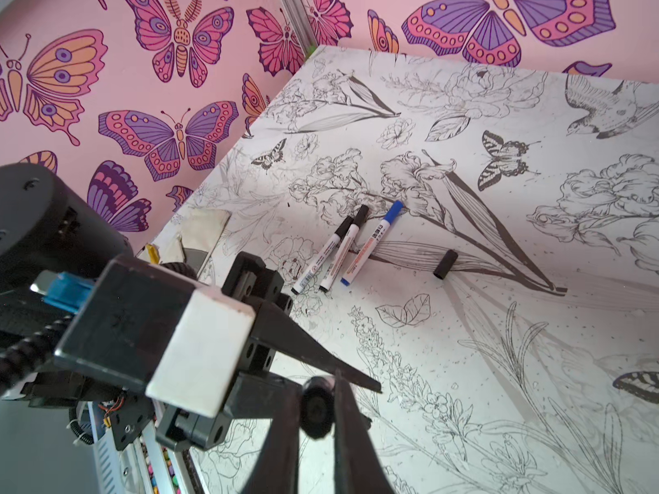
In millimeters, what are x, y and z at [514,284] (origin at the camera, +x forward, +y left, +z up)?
(318, -201, -38)

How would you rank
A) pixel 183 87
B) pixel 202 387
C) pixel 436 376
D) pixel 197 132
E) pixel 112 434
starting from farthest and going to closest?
pixel 197 132 → pixel 183 87 → pixel 112 434 → pixel 436 376 → pixel 202 387

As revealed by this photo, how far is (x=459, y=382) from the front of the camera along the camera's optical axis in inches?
11.76

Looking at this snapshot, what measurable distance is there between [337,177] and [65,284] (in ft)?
1.406

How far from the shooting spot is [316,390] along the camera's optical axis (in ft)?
0.301

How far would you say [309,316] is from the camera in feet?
1.286

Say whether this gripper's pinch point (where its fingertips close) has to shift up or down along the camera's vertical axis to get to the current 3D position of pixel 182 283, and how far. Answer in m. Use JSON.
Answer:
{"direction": "up", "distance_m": 0.038}

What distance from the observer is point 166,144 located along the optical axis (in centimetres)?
61.7

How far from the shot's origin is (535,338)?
0.291 metres

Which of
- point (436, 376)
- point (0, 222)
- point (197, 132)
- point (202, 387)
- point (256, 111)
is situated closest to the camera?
point (202, 387)

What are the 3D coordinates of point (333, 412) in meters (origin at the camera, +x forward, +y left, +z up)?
(0.088, -0.001, -0.048)

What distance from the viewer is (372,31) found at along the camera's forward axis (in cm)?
58.1

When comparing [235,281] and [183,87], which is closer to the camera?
[235,281]

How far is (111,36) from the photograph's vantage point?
47.6 centimetres

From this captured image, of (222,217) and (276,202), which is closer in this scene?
(276,202)

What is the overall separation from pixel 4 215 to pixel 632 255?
18.76 inches

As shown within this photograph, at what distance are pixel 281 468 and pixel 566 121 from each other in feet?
1.594

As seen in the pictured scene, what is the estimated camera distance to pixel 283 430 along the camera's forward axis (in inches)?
2.82

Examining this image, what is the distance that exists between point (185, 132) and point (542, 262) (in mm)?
707

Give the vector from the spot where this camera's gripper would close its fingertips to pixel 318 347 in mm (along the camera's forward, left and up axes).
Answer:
(61, 0, -4)

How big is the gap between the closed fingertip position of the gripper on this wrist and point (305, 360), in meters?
0.057

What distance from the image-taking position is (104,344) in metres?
0.072

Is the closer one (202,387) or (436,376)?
(202,387)

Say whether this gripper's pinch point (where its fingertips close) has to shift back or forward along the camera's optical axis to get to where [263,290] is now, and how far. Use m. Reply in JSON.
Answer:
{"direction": "forward", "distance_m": 0.083}

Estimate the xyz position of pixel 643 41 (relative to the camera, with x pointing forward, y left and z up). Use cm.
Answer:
(34.4, -36.9, 22.7)

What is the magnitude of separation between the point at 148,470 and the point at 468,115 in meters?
0.673

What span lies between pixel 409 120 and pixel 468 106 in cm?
8.9
